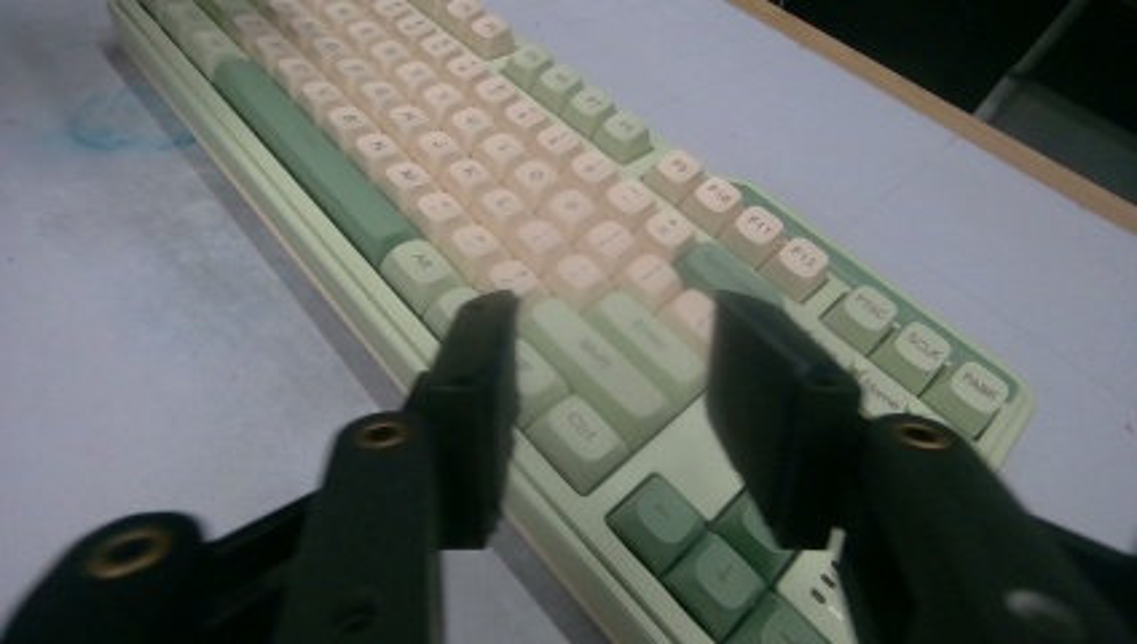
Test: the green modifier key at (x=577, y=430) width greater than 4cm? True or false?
False.
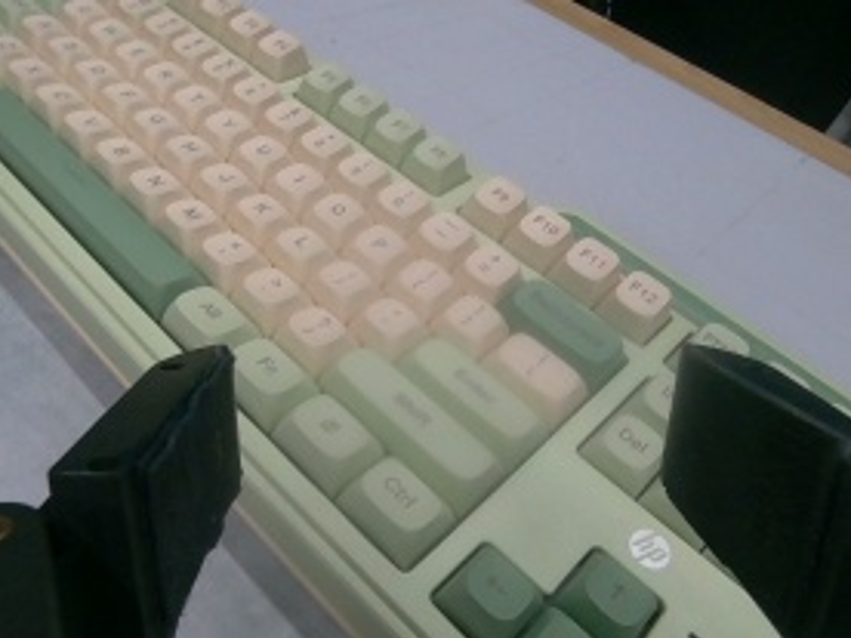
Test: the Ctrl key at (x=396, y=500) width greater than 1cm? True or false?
True.
